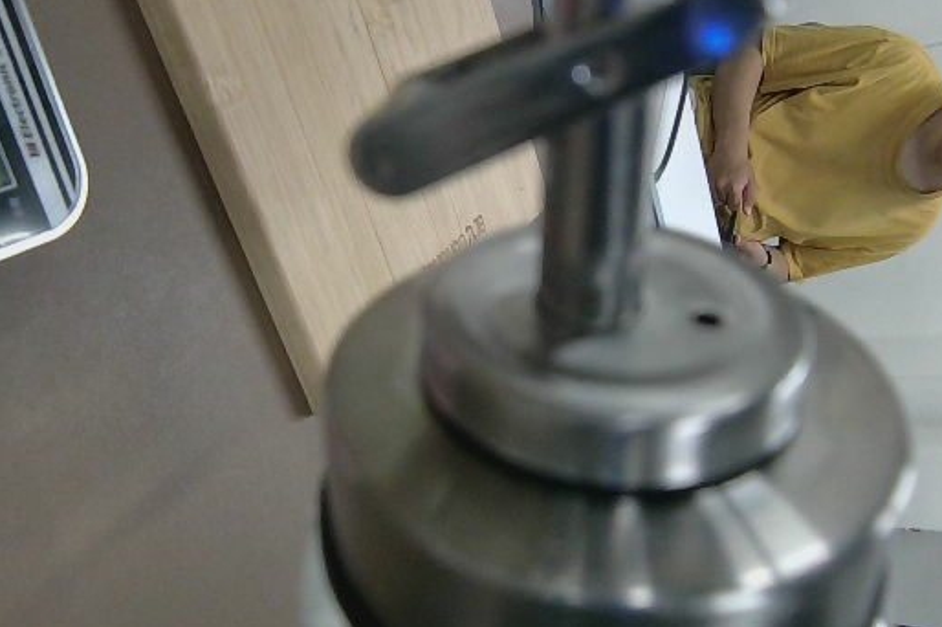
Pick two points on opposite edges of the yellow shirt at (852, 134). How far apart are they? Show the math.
Physical span ≈ 51.9 cm
Opposite edges: (836, 270), (865, 27)
Apparent span = sqrt((865 - 836)^2 + (270 - 27)^2) = 245 px
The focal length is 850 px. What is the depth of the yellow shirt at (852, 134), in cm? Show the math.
Distance = focal length * physical span / apparent span = 850 * 51.9 / 245 = 180.1 cm
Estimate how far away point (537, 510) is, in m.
0.122
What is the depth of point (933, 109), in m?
1.641
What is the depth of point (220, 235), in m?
0.334
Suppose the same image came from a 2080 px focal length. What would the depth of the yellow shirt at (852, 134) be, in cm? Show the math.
Distance = focal length * physical span / apparent span = 2080 * 51.9 / 245 = 440.6 cm
